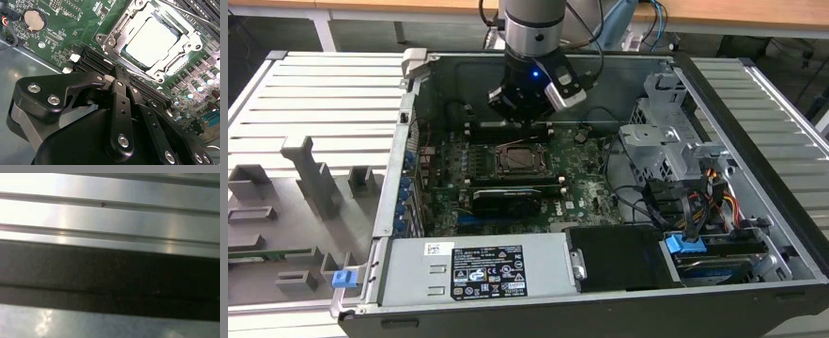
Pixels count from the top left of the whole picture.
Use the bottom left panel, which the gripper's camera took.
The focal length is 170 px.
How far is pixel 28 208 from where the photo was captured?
206 millimetres

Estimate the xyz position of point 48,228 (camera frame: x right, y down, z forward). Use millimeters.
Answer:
(-75, -34, 206)

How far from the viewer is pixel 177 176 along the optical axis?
21.3 centimetres

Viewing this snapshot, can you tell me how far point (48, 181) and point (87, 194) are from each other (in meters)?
0.051

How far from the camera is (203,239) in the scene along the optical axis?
0.209m

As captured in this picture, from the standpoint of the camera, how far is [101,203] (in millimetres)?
214

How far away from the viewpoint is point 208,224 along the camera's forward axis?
0.695ft

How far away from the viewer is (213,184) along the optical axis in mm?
216

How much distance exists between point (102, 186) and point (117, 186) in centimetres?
1.9

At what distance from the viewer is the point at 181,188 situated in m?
0.213

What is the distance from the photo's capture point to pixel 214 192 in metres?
0.214

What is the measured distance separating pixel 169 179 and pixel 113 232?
3.96 inches

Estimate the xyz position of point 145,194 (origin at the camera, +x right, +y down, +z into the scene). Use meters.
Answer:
(0.044, -0.076, 0.211)

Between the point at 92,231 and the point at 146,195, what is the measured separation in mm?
81
